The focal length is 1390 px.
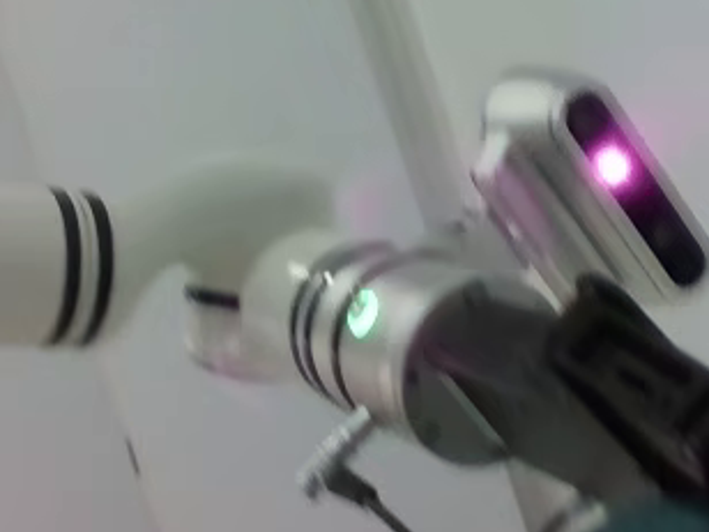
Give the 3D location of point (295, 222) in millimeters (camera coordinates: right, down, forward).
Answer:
(-21, -16, 496)

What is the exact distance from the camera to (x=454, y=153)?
113.3 cm

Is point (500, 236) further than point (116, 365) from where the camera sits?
No

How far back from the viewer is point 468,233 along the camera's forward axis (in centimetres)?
43.4

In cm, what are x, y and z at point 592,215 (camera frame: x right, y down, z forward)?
(7.2, -1.5, 42.0)

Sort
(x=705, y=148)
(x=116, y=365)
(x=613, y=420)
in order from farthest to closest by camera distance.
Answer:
(x=116, y=365) → (x=705, y=148) → (x=613, y=420)

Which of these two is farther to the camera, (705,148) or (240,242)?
(705,148)

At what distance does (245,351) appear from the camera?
493mm

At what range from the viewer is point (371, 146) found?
48.83 inches

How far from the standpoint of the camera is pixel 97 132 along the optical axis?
1.245m

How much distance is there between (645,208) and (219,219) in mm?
155

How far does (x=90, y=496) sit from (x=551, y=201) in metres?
0.889

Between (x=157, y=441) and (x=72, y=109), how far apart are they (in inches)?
11.84

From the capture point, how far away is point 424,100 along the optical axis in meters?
1.160

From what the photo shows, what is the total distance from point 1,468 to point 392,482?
13.30 inches

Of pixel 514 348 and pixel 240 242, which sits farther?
pixel 240 242

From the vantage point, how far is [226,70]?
4.085 feet

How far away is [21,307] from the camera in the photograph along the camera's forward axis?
0.482m

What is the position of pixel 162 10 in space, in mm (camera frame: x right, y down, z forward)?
(-170, -227, 1246)

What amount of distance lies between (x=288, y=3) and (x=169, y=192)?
0.776 metres

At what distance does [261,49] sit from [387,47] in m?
0.120

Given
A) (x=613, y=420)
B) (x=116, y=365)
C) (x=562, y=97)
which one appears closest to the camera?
(x=613, y=420)

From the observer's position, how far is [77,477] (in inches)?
48.68
